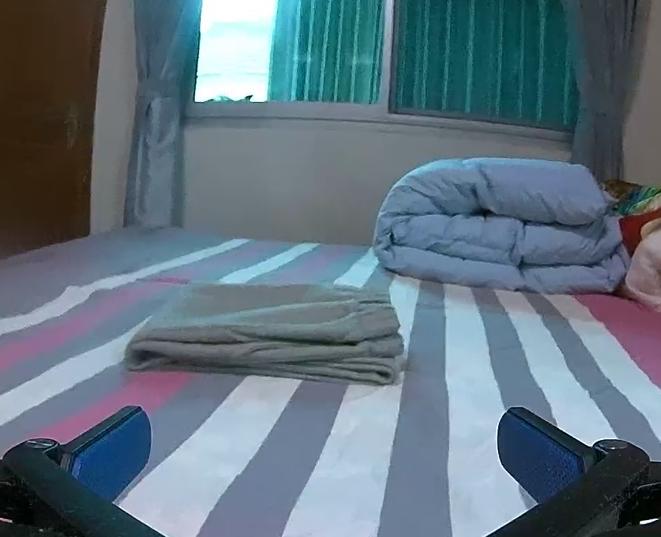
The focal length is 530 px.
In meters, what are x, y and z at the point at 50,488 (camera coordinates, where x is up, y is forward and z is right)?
(-0.035, 0.069, -0.044)

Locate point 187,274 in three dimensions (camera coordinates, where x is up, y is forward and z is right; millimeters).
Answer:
(-10, 1007, -280)

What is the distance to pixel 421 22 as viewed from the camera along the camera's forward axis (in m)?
1.97

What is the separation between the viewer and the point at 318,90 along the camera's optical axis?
2066 millimetres

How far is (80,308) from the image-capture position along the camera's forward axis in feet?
2.39

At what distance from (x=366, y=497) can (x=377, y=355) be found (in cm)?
23.8

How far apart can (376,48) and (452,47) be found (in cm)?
31.3

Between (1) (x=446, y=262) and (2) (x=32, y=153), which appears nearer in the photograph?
(1) (x=446, y=262)

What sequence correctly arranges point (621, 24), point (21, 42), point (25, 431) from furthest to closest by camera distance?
1. point (21, 42)
2. point (621, 24)
3. point (25, 431)

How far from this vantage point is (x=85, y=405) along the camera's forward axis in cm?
42.2

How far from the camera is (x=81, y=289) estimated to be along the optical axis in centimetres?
83.4

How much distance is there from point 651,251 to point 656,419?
63.3 centimetres

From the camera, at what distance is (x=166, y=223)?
6.539 feet

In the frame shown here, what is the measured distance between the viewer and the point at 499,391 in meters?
0.52

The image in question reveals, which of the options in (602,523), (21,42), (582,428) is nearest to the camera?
(602,523)

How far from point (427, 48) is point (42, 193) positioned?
181.6 centimetres

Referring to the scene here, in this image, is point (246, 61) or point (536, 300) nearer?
point (536, 300)

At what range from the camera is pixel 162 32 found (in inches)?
74.24

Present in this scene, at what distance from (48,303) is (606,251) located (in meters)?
1.08

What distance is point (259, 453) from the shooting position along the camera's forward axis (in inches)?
14.87

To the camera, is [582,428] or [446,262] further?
[446,262]

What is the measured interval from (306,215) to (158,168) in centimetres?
61.7

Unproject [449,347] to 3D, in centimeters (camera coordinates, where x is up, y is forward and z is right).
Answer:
(-9.9, 64.5, 14.9)
